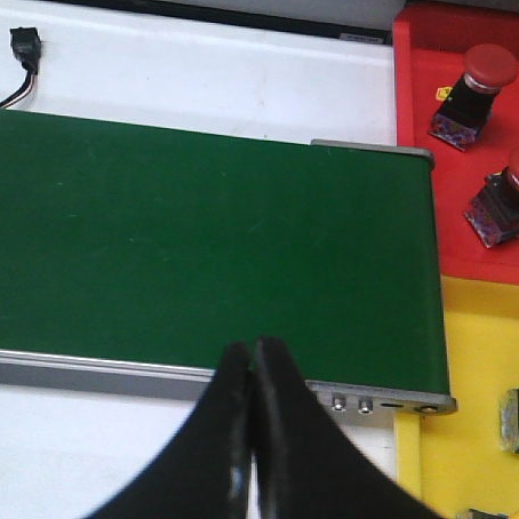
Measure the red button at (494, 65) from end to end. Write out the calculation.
Actual size ≈ 3.5 cm
Endpoints: (464, 65), (518, 65)
Size in the image = 518 − 464 = 54 px
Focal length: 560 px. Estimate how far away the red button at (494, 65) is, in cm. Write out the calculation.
Depth = focal length × actual size ÷ size in the image = 560 × 3.5 ÷ 54 = 36.3 cm
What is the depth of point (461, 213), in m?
0.42
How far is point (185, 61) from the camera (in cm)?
47.6
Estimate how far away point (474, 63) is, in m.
0.39
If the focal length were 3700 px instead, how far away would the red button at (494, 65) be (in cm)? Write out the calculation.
Depth = focal length × actual size ÷ size in the image = 3700 × 3.5 ÷ 54 = 239.8 cm
